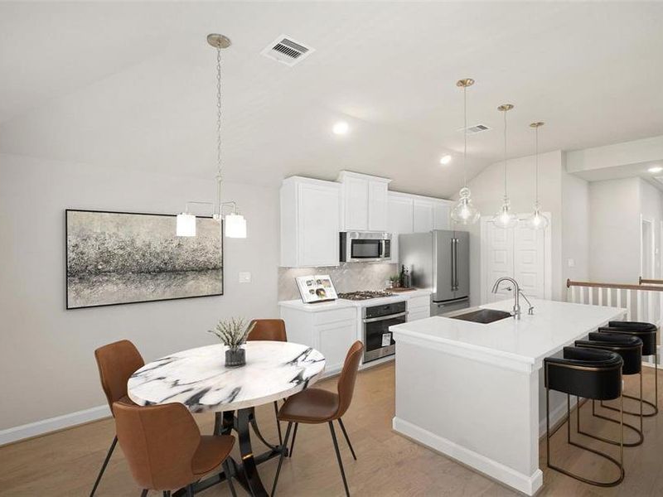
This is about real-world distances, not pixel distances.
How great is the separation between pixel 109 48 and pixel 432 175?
4.49m

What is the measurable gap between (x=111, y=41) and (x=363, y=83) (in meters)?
1.75

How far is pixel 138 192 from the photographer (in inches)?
146

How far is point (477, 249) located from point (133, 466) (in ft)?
18.2

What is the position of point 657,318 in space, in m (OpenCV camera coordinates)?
(5.52, 1.19, 5.81)

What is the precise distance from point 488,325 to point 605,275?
171 inches

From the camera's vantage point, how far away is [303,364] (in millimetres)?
2378

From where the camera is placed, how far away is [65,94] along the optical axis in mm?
2796

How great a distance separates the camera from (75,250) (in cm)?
337

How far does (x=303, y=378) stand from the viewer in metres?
2.11

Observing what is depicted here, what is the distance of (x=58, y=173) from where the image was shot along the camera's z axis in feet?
10.9

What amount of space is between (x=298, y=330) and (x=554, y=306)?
2.87 meters

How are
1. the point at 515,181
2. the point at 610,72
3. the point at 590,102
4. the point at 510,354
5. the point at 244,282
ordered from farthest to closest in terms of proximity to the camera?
the point at 515,181 → the point at 244,282 → the point at 590,102 → the point at 610,72 → the point at 510,354

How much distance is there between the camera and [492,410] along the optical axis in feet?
7.73

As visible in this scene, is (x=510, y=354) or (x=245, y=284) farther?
(x=245, y=284)

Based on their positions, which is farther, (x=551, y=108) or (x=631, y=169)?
(x=631, y=169)

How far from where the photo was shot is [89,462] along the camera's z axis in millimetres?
2806

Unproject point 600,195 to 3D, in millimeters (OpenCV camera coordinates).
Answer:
(4539, -899, 5846)

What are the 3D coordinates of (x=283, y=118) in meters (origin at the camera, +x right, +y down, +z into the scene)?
(-0.46, -1.26, 3.58)

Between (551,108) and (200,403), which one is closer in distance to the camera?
(200,403)

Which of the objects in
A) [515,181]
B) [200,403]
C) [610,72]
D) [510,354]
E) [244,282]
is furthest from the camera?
[515,181]

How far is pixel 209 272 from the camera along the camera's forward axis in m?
4.09

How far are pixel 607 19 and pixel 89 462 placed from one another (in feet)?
15.2
